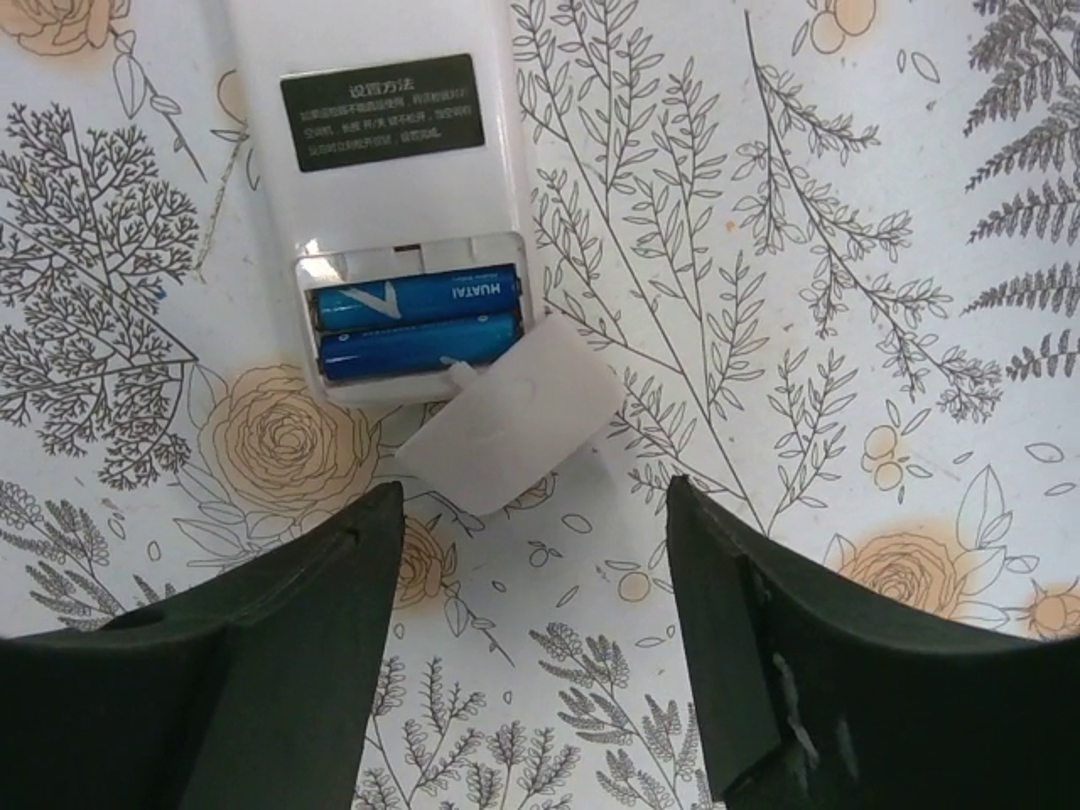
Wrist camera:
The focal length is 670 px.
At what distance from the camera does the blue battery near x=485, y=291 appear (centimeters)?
14.2

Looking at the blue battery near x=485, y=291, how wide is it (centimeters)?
1.0

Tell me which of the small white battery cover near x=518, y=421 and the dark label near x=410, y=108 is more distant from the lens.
small white battery cover

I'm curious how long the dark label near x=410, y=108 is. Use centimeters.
3.6

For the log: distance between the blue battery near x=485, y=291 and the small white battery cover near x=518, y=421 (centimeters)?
3.2

